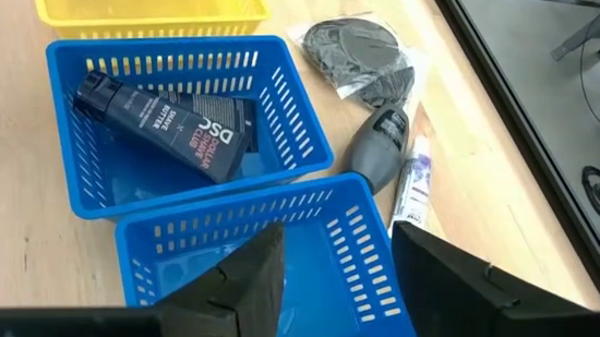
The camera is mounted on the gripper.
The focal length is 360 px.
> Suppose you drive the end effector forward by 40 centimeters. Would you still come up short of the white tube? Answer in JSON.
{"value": false}
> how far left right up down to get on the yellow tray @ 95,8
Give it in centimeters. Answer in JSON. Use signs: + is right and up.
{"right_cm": -18.1, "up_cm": 8.4}
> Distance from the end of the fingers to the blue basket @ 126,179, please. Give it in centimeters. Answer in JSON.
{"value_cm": 18.3}
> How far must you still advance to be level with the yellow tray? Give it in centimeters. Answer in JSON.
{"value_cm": 22.0}
